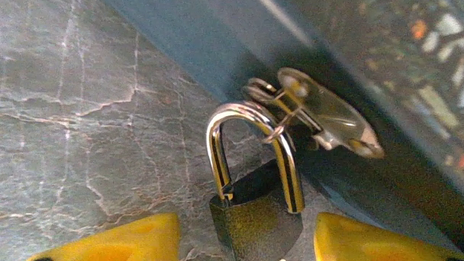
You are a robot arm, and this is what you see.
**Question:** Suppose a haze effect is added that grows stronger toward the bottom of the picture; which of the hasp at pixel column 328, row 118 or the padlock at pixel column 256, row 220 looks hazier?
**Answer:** the padlock

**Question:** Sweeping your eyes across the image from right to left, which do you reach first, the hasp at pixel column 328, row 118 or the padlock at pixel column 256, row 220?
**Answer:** the hasp

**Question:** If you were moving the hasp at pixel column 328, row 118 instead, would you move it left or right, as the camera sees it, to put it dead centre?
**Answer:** left

